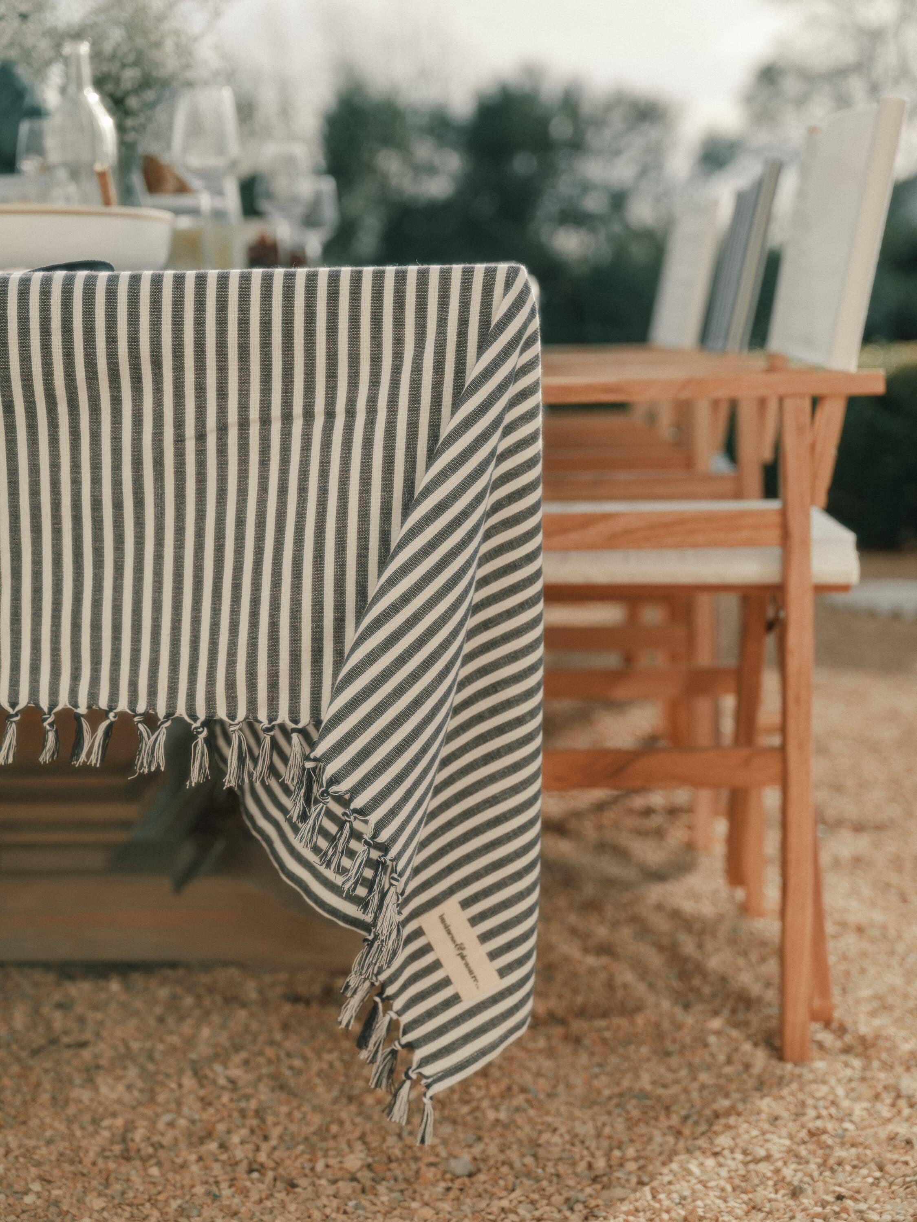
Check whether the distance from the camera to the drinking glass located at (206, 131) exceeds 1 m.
yes
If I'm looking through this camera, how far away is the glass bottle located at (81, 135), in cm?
159.1
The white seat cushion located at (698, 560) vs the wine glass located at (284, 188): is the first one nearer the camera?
yes
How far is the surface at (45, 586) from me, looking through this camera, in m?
1.214
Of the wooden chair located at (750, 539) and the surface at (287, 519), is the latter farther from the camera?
no
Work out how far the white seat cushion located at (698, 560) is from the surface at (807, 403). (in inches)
6.6
